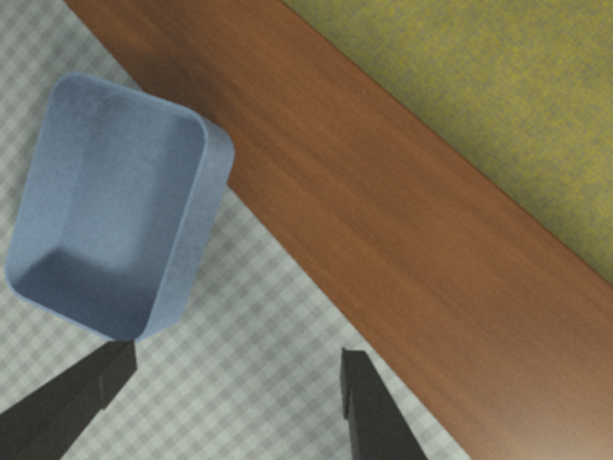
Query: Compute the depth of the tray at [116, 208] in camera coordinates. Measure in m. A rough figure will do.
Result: 0.25m.
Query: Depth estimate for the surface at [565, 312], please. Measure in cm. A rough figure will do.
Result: 20cm.
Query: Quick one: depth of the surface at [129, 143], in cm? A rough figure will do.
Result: 25cm.
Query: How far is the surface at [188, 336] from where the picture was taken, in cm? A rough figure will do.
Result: 24cm.
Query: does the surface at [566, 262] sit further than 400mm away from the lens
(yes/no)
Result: No.
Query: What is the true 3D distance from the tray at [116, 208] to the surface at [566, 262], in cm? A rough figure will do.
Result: 28cm.
